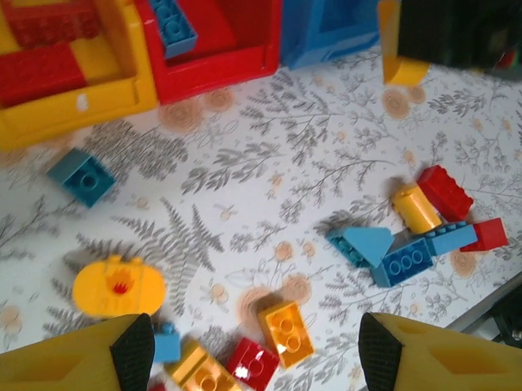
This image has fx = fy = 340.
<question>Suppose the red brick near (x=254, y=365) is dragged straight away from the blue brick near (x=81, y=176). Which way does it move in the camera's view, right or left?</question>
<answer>right</answer>
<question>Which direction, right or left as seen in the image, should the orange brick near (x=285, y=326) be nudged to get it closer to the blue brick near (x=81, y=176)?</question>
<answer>left</answer>
